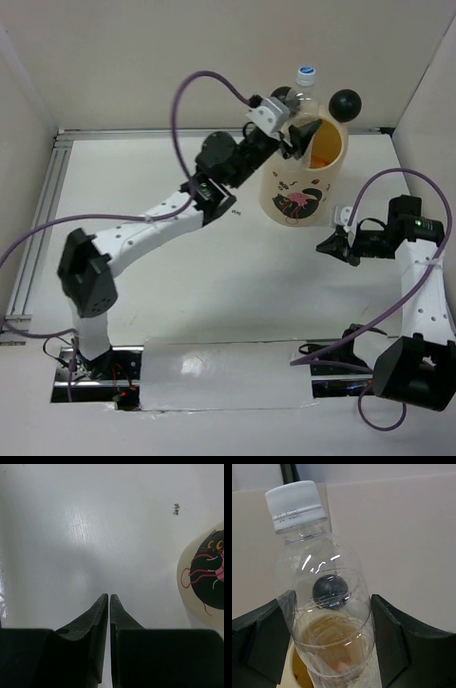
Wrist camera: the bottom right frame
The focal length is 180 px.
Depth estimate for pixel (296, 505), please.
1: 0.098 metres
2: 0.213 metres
1
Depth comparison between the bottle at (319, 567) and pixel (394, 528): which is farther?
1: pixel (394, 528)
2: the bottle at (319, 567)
1
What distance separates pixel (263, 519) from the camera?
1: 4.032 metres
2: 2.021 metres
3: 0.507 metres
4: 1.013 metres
3
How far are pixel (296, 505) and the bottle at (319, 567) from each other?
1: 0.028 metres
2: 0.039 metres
2
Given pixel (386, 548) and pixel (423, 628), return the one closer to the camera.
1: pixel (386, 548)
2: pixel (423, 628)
2
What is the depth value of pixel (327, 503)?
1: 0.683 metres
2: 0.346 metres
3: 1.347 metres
1
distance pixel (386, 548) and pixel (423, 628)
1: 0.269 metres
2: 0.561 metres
2
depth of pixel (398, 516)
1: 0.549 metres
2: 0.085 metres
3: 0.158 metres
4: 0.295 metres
1
